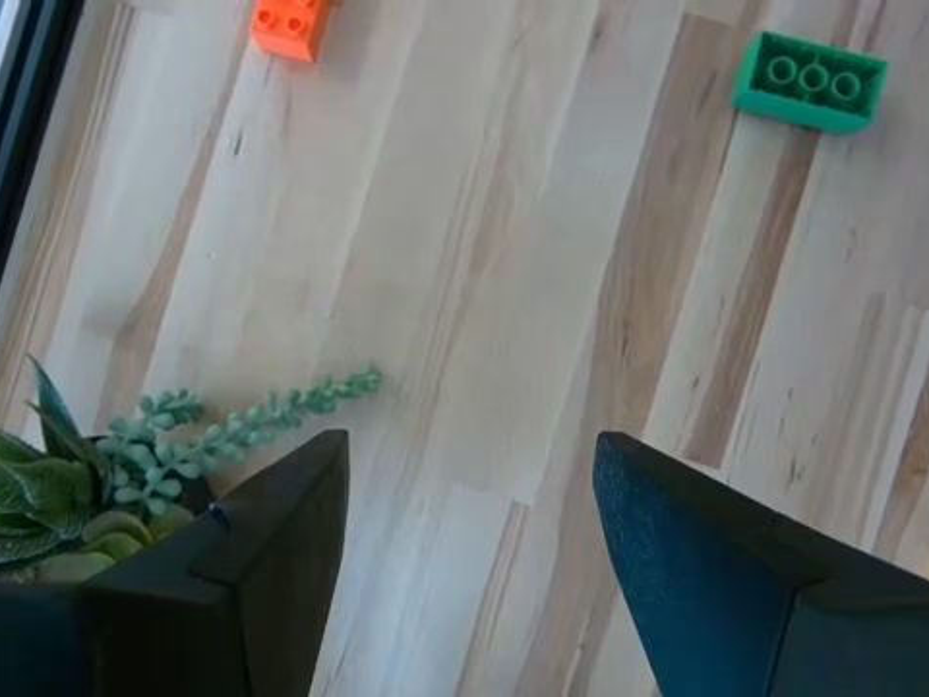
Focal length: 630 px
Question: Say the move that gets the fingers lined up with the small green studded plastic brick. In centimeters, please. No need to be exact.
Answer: Adjust 19 cm to the right and 8 cm up.

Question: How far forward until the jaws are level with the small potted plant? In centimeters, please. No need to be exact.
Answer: I'd say 12 cm.

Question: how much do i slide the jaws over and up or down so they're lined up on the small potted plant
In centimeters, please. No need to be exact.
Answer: 16 cm to the left and 9 cm down to line up with the small potted plant.

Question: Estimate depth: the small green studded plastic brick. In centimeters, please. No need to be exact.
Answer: 32 cm or so.

